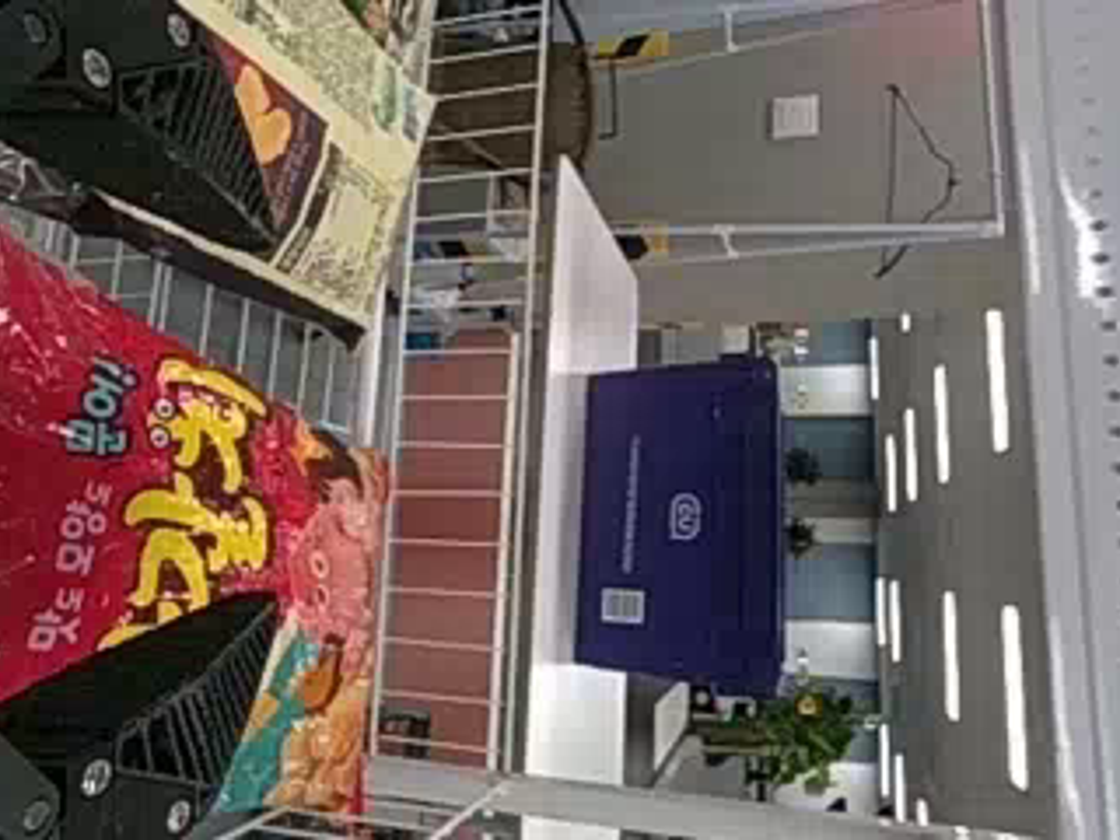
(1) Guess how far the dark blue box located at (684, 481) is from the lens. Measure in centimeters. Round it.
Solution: 124 cm
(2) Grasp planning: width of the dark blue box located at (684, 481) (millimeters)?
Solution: 327 mm
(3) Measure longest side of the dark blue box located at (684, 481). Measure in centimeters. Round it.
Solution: 49 cm
